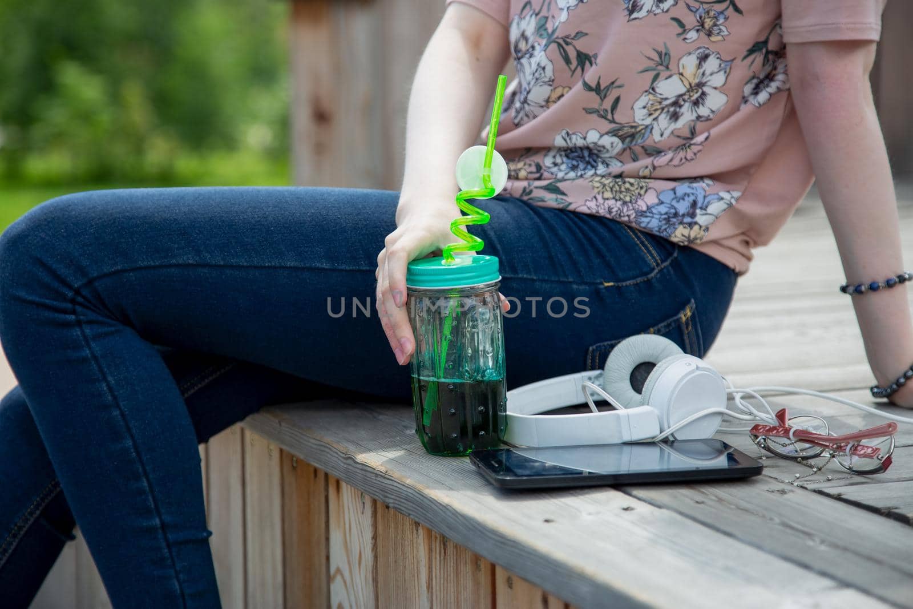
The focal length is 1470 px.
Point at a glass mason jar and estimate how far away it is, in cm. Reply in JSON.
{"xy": [457, 354], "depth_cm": 113.7}
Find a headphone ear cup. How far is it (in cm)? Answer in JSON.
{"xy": [634, 366], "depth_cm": 122.9}
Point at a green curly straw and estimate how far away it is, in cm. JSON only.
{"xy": [465, 241], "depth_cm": 113.1}
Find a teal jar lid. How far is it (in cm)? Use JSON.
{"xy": [452, 272], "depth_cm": 108.6}
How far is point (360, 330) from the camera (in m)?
1.24
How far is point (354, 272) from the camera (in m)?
1.22
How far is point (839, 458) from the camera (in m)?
1.15
